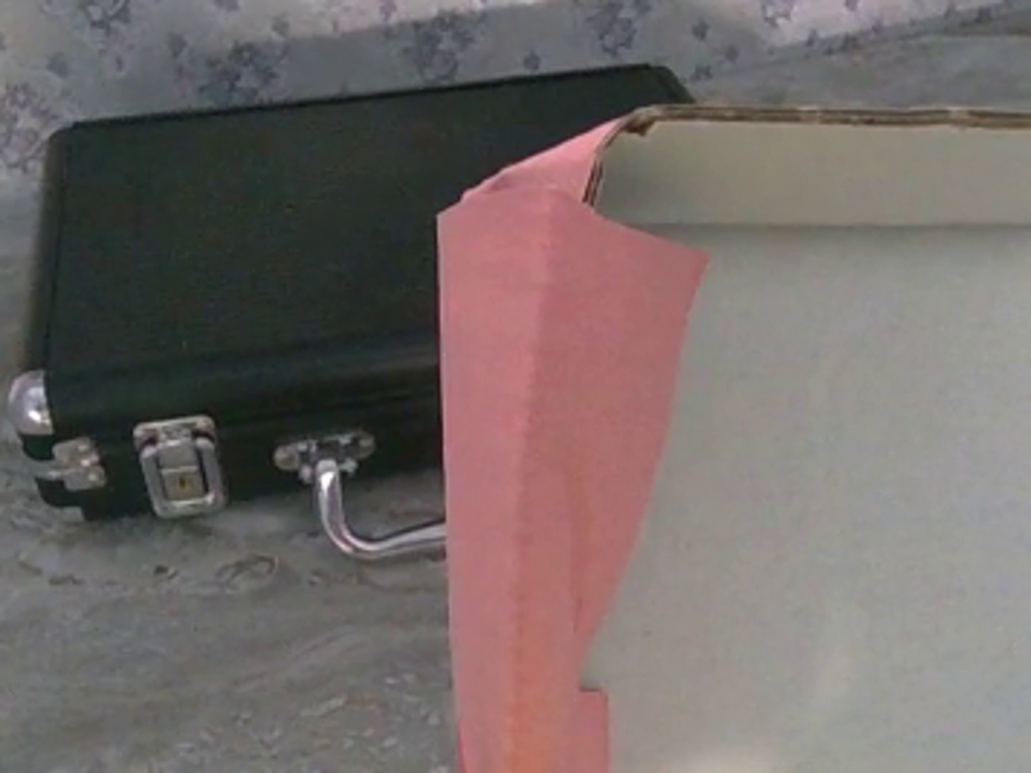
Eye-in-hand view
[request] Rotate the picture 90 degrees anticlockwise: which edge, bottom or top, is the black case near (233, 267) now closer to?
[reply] Bottom.
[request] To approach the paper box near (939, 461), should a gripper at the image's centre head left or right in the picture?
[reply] Right.
